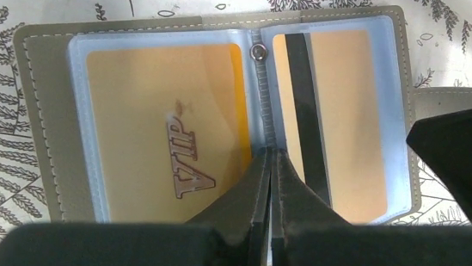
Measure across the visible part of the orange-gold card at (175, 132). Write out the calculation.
Actual size ~ 5.1 cm
Endpoints: (97, 140), (248, 125)
Apparent size = sqrt((248 - 97)**2 + (140 - 125)**2) = 152 px
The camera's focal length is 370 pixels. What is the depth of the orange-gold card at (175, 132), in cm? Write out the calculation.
Depth = focal length * actual size / apparent size = 370 * 5.1 / 152 = 12.4 cm
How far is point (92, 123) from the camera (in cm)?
11.0
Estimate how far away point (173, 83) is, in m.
0.123
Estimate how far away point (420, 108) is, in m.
0.187
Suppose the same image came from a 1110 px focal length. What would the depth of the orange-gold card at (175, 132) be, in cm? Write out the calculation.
Depth = focal length * actual size / apparent size = 1110 * 5.1 / 152 = 37.2 cm
